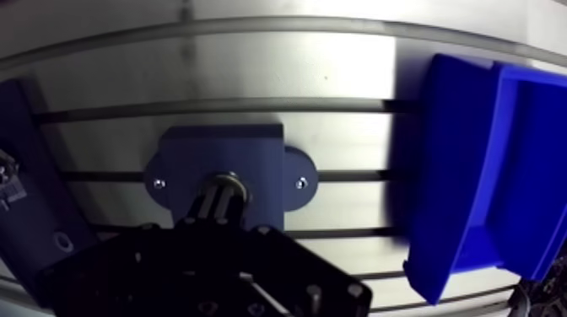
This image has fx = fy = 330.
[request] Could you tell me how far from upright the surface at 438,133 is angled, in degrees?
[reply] 0
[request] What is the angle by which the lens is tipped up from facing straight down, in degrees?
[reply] 25
